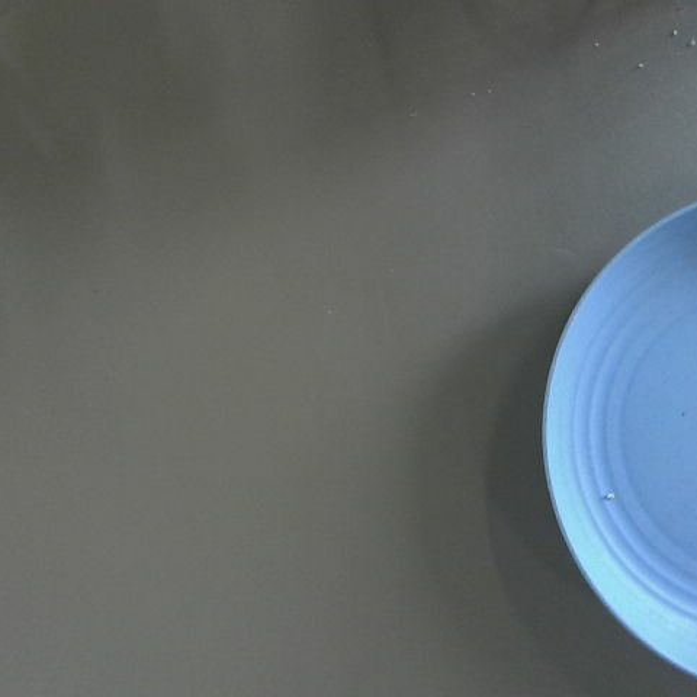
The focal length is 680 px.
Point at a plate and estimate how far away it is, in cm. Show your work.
Location: (677, 405)
Endpoints: (677, 212), (677, 664)
Span in pixels = 664 − 212 = 452 px
Physical span ≈ 20.0 cm
Distance = focal length × physical span / span in pixels = 680 × 20.0 / 452 = 30.1 cm
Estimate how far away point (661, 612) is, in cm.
30.9
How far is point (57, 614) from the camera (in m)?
0.32
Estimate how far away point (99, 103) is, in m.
0.34
